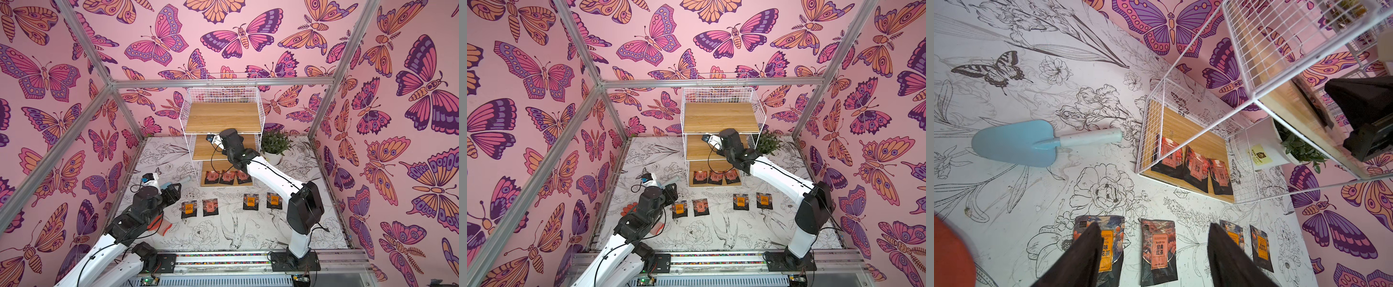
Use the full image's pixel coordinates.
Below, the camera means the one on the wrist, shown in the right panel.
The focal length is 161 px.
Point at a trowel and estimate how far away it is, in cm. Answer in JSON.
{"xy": [1015, 142], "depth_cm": 22.9}
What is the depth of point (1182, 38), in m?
0.50
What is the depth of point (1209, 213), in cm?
38.2
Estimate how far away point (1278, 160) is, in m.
0.44
